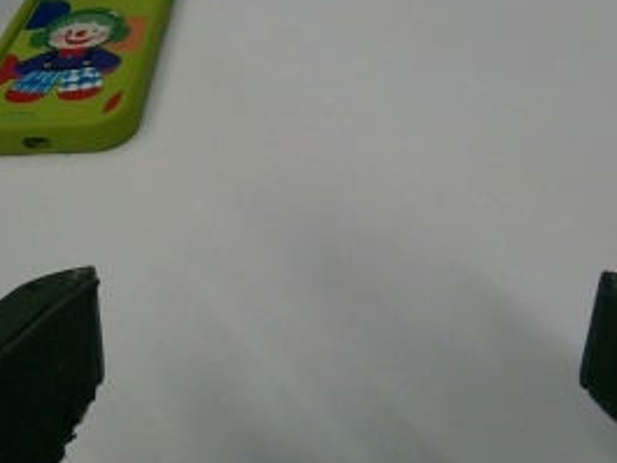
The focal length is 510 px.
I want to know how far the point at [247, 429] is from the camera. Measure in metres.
about 0.135m
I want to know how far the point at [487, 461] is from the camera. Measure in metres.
about 0.128m
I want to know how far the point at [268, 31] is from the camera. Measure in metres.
about 0.258m
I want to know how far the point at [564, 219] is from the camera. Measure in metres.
about 0.175m
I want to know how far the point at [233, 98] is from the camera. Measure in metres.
about 0.225m
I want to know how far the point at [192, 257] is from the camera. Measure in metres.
about 0.171m
